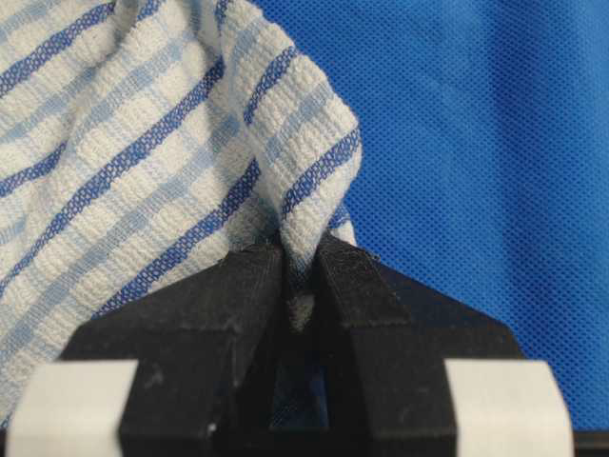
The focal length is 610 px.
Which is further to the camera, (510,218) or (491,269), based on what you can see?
(510,218)

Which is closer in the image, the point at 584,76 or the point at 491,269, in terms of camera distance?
the point at 491,269

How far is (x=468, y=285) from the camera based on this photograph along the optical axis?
0.12m

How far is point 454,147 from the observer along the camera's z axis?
17.1 centimetres

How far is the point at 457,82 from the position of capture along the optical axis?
6.86 inches

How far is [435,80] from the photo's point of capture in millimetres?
174

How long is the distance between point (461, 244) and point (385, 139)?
35 mm

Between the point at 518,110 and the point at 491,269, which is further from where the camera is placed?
the point at 518,110

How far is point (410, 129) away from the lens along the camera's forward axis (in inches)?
6.70

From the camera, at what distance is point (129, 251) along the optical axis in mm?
145

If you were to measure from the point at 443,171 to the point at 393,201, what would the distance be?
17 mm

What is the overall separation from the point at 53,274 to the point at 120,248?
0.65 inches

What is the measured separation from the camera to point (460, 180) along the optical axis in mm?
169

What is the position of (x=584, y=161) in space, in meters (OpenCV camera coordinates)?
(0.078, -0.017, 0.163)

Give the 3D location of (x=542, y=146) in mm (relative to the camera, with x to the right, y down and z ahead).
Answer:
(68, -21, 166)

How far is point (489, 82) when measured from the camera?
0.17 m

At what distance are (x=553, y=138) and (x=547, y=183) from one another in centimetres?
1.3

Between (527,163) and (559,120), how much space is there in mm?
14

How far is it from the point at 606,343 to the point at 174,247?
0.322ft

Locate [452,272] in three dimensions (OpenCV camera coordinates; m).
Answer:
(0.035, 0.011, 0.134)

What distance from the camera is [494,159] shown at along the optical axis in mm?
170
